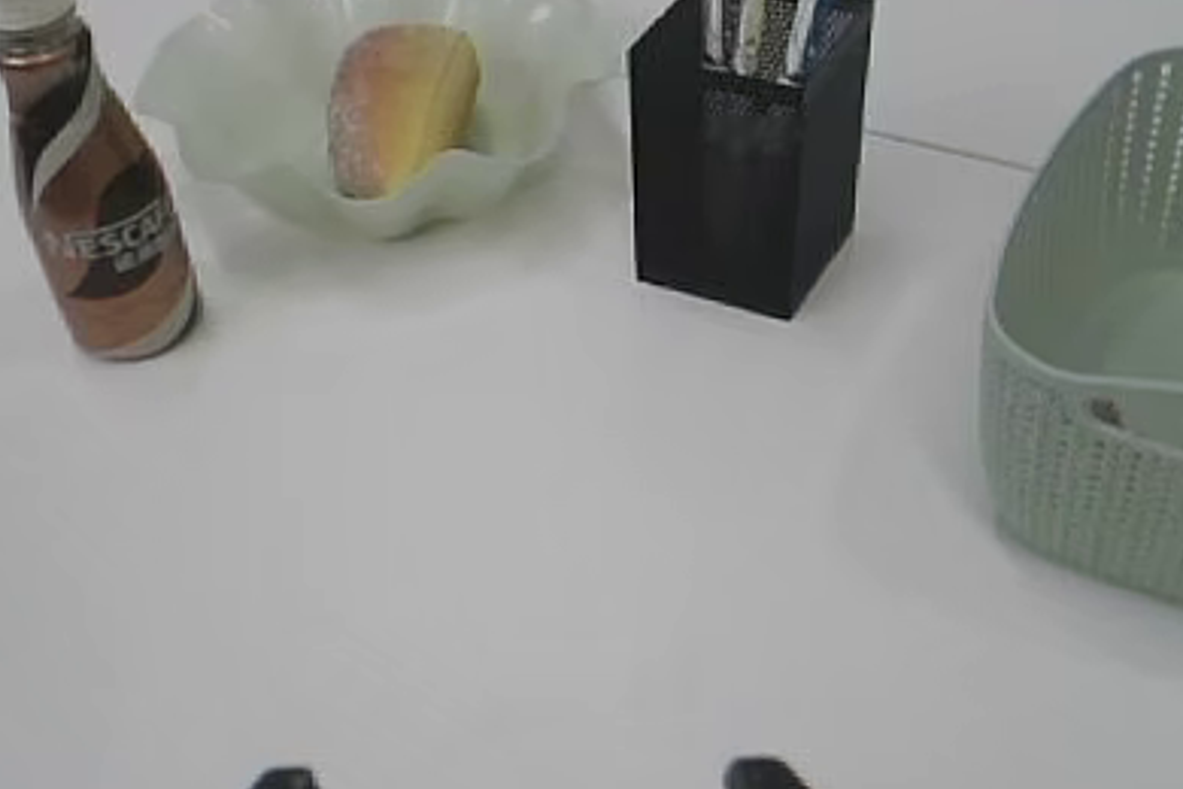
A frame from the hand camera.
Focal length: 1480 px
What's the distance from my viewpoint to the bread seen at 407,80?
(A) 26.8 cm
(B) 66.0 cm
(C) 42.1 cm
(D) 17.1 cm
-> B
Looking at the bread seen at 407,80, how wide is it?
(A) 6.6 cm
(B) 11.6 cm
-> A
